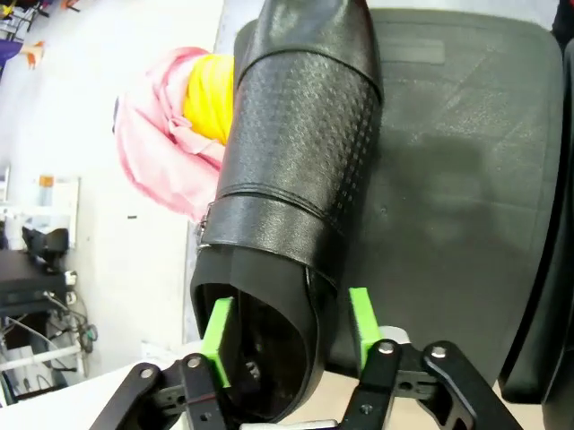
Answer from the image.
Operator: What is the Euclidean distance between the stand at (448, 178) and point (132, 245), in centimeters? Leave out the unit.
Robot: 180.3
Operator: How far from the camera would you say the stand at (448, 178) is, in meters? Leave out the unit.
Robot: 0.171
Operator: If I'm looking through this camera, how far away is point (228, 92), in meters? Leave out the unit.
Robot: 0.527
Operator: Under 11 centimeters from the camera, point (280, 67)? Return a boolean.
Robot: False
